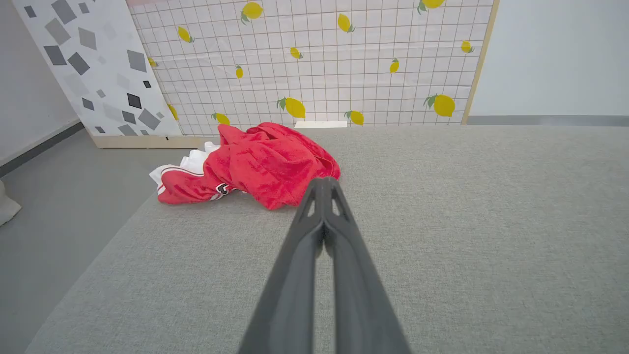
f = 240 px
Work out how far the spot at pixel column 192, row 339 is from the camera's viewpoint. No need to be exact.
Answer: Approximately 8 inches
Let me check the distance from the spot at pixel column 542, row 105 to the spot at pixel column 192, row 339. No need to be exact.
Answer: Approximately 58 inches
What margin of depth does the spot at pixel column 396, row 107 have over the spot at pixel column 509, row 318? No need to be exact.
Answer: Approximately 30 inches
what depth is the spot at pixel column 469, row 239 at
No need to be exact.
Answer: Approximately 10 inches
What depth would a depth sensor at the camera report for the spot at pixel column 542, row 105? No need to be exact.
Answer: Approximately 41 inches
